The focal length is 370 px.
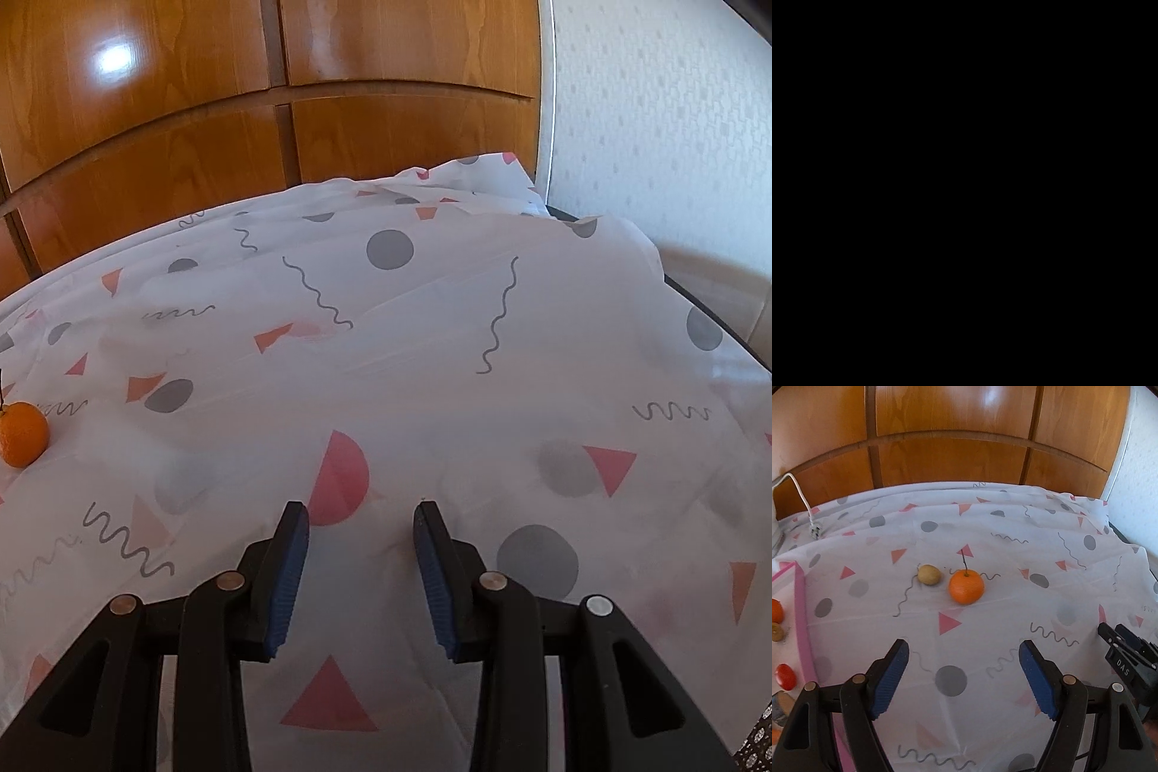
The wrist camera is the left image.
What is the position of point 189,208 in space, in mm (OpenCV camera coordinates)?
(-238, -227, 370)

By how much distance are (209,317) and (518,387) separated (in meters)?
0.20

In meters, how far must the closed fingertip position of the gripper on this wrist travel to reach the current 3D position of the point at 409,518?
0.02

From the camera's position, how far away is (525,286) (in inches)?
8.06

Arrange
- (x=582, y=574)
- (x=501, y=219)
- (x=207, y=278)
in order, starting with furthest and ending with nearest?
(x=207, y=278)
(x=501, y=219)
(x=582, y=574)

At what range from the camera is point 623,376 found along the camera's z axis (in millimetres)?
173

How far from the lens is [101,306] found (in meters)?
0.26

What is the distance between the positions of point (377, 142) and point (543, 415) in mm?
419

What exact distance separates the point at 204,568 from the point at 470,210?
37.2 cm

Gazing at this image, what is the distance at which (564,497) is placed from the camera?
0.13 m

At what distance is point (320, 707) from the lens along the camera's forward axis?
7.4 cm

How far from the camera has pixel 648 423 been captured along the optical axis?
150 millimetres

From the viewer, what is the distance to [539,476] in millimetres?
135

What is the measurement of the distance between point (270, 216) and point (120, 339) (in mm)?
220

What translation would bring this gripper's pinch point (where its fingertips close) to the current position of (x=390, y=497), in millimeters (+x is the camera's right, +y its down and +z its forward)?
(10, -5, 5)

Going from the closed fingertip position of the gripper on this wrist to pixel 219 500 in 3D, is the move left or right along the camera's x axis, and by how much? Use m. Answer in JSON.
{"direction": "left", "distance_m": 0.058}

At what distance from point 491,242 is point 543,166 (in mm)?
423

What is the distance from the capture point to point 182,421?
16.1cm

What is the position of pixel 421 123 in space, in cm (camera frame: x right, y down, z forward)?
(5.4, -35.6, 39.9)

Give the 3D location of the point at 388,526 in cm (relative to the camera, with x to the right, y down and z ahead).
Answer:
(0.1, 4.9, 12.2)

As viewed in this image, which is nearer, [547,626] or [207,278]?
[547,626]

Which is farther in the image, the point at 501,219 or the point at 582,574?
the point at 501,219

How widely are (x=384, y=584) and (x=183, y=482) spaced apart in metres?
0.10

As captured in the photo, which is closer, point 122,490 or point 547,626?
point 547,626

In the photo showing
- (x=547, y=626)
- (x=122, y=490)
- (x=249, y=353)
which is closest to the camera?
(x=547, y=626)

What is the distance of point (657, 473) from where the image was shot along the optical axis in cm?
13.0

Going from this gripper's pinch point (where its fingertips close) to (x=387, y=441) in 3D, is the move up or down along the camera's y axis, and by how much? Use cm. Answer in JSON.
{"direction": "up", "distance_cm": 2.3}
